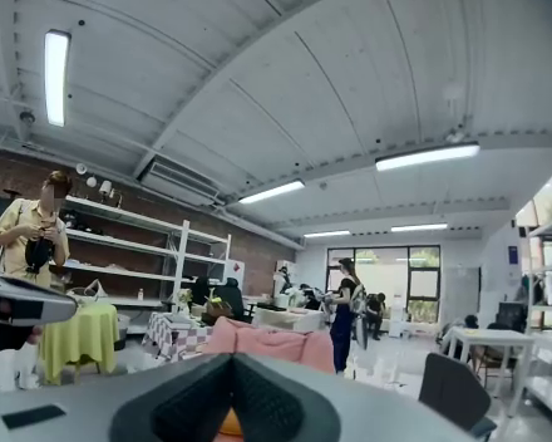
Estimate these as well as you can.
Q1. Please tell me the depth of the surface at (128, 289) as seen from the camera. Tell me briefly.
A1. 232 centimeters.

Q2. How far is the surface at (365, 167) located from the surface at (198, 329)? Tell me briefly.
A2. Best guess: 267 centimeters.

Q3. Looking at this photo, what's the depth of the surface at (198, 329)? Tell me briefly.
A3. Maybe 125 centimeters.

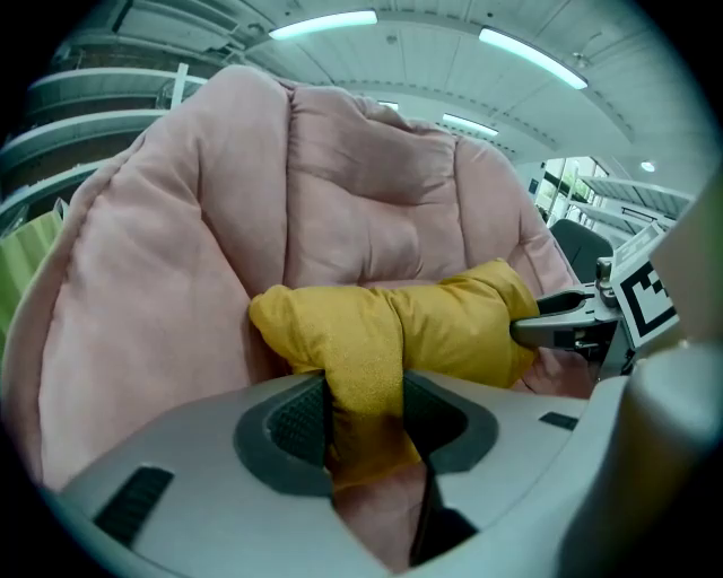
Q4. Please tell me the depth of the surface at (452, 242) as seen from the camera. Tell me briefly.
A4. 31 centimeters.

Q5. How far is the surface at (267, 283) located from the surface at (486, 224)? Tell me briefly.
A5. Best guess: 39 centimeters.

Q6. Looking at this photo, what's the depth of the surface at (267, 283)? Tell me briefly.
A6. Maybe 17 centimeters.

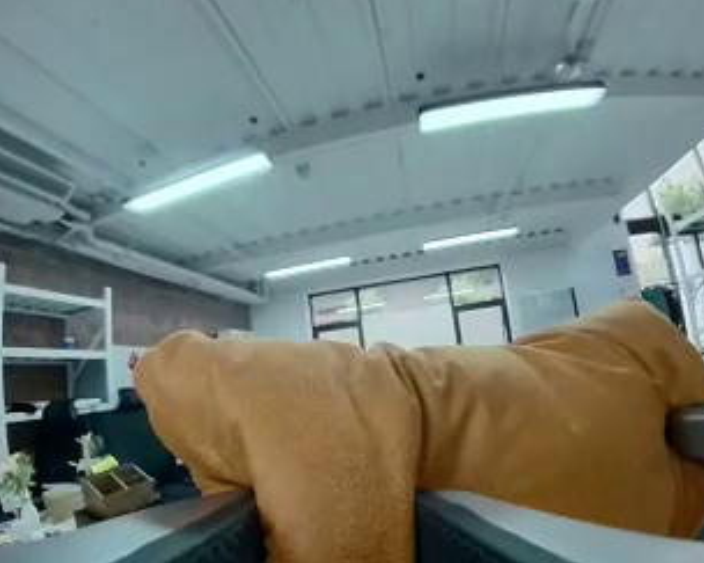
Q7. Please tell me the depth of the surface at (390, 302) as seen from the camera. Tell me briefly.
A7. 511 centimeters.

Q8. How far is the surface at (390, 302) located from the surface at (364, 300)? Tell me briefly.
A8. Best guess: 38 centimeters.

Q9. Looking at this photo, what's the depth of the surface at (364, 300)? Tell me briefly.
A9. Maybe 516 centimeters.

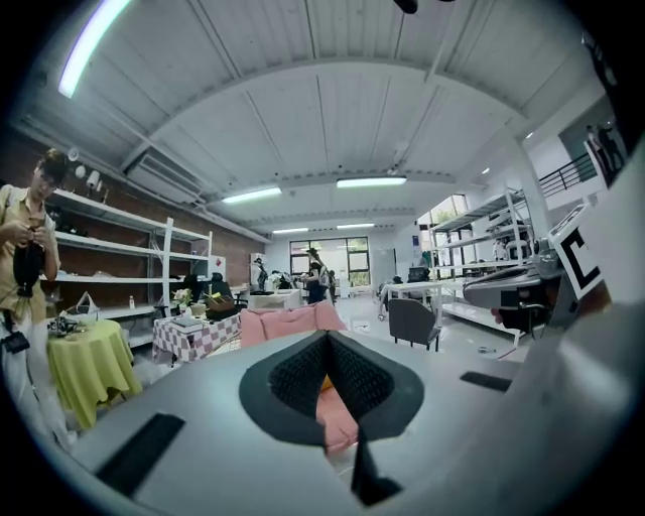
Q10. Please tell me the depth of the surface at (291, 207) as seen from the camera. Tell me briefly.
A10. 402 centimeters.

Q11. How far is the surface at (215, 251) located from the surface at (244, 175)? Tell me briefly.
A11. Best guess: 220 centimeters.

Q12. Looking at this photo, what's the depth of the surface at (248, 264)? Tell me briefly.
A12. Maybe 497 centimeters.

